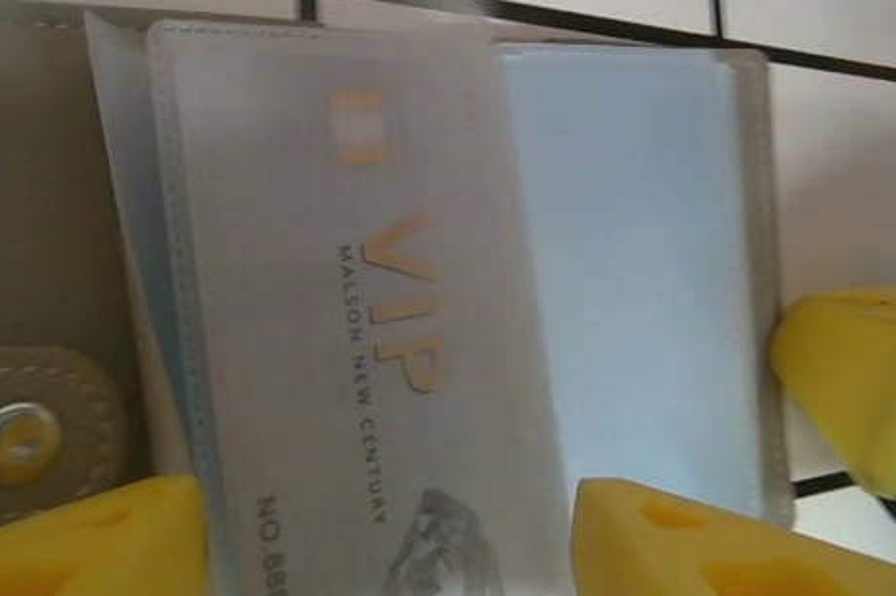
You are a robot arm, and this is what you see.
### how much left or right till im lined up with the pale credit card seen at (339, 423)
left 6 mm

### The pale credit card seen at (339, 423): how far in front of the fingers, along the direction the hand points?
10 mm

